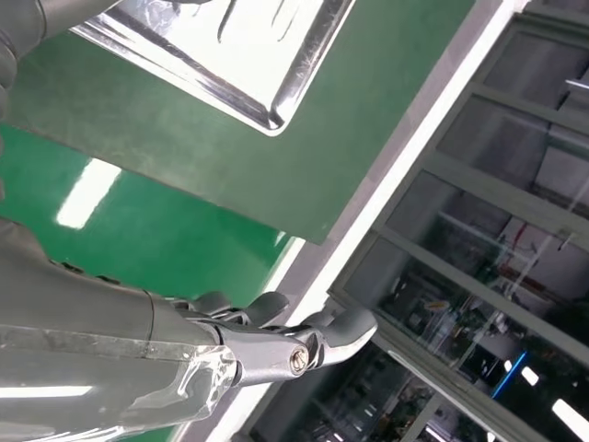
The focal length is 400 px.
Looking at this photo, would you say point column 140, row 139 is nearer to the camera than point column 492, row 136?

yes

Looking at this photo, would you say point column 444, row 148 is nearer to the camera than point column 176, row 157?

no

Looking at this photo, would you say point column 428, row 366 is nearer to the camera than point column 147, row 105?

no

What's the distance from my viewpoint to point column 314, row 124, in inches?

21.4 inches

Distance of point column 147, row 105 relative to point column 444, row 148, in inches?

96.9 inches

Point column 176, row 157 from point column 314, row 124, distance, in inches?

8.6 inches

